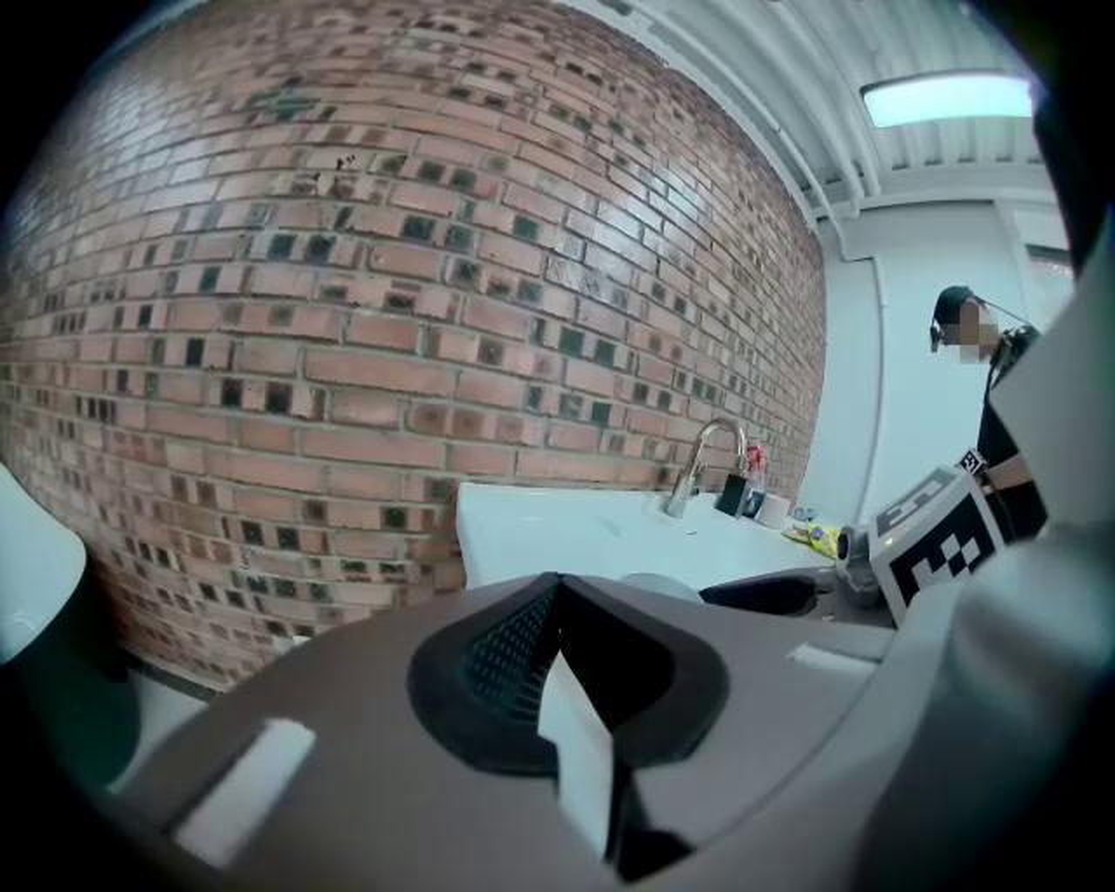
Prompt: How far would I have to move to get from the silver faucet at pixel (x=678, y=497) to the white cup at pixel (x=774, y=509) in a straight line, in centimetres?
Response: 39.6

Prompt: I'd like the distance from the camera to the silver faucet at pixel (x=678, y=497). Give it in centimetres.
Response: 59.9

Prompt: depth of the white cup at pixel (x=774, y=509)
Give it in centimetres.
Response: 67.1

